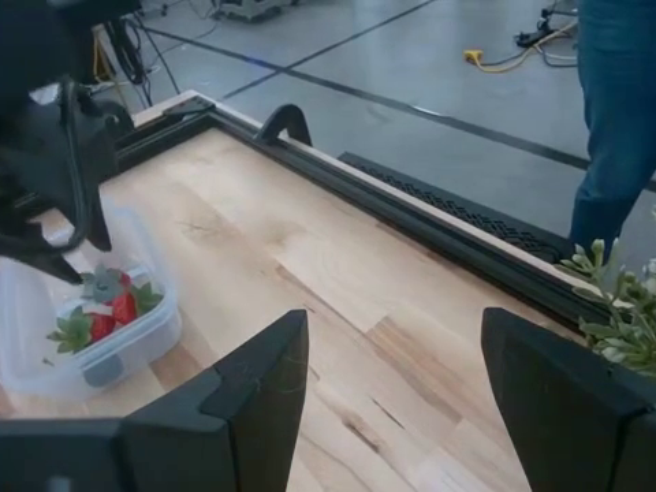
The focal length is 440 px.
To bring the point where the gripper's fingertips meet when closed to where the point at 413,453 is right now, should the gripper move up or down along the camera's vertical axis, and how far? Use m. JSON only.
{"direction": "down", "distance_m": 0.100}

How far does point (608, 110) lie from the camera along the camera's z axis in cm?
82.7

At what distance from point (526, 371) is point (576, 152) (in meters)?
2.060

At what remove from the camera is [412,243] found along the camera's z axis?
378 mm

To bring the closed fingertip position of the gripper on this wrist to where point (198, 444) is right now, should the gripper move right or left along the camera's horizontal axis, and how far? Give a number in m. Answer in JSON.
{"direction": "left", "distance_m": 0.031}

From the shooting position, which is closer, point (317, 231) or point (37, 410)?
point (37, 410)

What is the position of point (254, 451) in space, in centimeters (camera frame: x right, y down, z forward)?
(-1.1, 3.1, 6.7)

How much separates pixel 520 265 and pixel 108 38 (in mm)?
1425

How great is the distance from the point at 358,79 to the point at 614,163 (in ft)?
6.970

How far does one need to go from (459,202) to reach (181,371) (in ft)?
2.078

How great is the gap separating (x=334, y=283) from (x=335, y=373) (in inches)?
3.33

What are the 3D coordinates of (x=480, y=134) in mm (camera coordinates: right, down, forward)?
(724, -528, 2060)

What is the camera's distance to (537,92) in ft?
7.409

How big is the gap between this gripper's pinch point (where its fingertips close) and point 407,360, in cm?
20.0

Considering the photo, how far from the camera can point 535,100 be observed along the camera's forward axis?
2.195m

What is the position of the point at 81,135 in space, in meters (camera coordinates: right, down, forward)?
(-0.143, -0.064, 0.264)

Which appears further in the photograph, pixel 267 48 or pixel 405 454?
pixel 267 48

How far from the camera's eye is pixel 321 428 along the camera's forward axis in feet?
0.897

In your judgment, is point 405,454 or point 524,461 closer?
point 524,461

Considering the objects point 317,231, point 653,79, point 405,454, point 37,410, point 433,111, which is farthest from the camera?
point 433,111

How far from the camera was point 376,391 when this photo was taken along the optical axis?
284mm

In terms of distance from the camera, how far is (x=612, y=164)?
0.902m

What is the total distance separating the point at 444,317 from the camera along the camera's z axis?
315mm

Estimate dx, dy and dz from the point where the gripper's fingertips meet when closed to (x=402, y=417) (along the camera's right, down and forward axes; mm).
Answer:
(29, 85, 159)

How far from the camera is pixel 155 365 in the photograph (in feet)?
1.113

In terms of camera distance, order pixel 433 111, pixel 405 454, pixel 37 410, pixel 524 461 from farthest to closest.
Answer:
pixel 433 111
pixel 37 410
pixel 405 454
pixel 524 461

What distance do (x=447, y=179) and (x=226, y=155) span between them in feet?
4.767
